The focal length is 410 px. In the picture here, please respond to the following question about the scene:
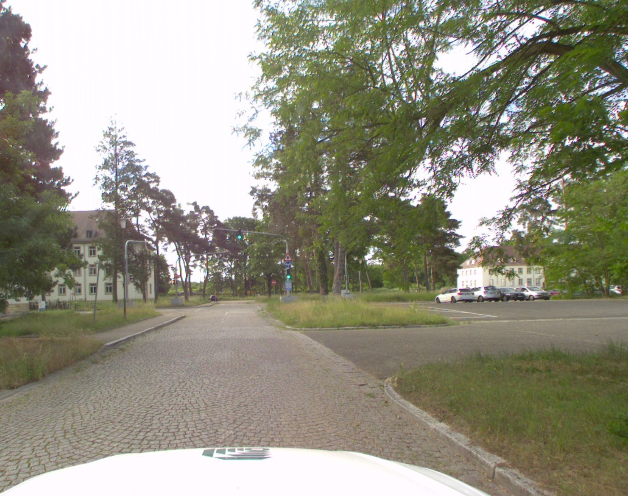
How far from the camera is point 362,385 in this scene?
7004 millimetres

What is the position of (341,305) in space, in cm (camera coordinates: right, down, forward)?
(119, 297, 2164)

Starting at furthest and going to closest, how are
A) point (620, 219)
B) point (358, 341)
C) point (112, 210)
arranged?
1. point (112, 210)
2. point (358, 341)
3. point (620, 219)

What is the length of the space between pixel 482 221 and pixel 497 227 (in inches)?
10.8

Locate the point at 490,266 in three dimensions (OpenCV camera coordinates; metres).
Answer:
(3.09, 0.38, 8.38)

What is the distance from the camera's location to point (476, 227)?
27.3 ft

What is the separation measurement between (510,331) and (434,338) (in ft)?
11.2

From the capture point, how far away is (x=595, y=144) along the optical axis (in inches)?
146

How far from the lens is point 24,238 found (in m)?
8.96

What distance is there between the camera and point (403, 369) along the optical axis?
7.70m

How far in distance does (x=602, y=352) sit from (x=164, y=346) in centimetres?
999

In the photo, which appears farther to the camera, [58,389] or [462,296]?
[462,296]

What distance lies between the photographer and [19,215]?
957cm

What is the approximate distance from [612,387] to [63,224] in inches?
476

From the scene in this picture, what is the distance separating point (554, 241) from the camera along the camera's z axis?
42.5 metres

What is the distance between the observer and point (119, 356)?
9545mm

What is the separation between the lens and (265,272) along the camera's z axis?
63.3 meters

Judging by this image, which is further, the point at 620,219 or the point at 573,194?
the point at 573,194

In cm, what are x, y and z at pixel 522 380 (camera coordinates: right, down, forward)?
(272, 180, 609)

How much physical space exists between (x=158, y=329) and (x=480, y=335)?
13.3 m

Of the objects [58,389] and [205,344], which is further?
[205,344]

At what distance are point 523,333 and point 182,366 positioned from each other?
10945mm

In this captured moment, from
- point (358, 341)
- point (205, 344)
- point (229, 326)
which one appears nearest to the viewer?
point (205, 344)
